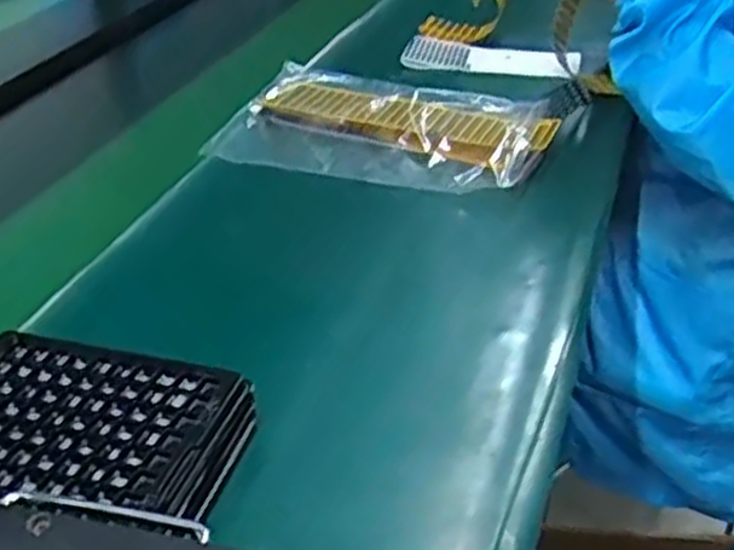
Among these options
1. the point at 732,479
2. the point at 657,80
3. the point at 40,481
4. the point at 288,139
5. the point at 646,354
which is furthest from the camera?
the point at 732,479

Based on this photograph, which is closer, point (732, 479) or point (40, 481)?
point (40, 481)

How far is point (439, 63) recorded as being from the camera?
38.56 inches

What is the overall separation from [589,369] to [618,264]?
11.6 cm

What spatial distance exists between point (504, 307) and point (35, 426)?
0.996 ft

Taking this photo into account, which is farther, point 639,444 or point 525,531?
point 639,444

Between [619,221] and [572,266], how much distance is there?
0.328 meters

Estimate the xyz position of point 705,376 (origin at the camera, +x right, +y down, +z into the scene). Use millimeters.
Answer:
(358, 108, 886)

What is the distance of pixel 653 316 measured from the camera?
881mm

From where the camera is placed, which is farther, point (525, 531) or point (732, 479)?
point (732, 479)

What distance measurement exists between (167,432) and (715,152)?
19.29 inches

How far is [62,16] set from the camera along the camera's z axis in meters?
1.754

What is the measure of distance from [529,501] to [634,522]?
91.1 centimetres

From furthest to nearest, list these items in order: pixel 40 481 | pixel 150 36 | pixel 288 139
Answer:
pixel 150 36, pixel 288 139, pixel 40 481

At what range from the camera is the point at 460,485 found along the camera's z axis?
451 mm

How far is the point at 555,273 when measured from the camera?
595 millimetres

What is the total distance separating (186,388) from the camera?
471 mm

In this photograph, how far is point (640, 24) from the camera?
73.4cm

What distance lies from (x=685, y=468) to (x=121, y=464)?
0.748 m

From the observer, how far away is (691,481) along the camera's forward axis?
989mm

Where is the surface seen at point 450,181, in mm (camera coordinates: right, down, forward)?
(71, -78, 724)

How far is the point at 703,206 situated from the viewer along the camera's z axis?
0.861m

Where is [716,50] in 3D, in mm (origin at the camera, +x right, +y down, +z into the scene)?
(288, -185, 706)
